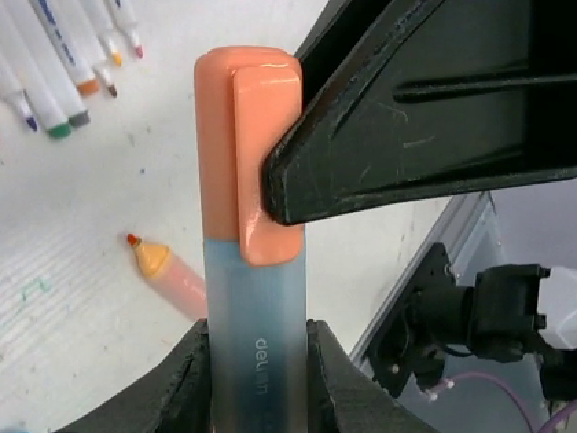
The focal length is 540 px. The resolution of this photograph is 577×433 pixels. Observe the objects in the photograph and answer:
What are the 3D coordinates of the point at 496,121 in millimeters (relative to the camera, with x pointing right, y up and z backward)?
(49, 22, -125)

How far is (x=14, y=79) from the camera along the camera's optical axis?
0.905 feet

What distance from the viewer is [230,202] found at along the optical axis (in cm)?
11.2

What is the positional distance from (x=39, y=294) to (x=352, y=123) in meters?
0.237

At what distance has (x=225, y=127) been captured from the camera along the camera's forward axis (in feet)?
0.353

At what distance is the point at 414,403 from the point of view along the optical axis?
576 mm

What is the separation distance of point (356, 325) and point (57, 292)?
0.301 m

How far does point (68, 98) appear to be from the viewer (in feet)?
0.974

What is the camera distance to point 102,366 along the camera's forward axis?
0.309 meters

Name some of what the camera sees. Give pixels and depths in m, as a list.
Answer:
- thin white plastic markers (4, 14): 0.275 m
- peach-orange cap (245, 138): 0.107 m

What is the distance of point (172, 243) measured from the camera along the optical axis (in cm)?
35.5

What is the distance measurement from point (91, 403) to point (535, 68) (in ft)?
0.929

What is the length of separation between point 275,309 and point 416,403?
51.8 cm

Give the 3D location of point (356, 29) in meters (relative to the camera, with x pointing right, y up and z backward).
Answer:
(0.015, 0.042, -0.121)

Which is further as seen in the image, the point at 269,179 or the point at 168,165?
the point at 168,165

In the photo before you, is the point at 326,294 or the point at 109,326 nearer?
the point at 109,326

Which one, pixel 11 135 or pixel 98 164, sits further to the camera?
pixel 98 164

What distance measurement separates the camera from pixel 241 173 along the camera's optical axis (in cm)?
10.8
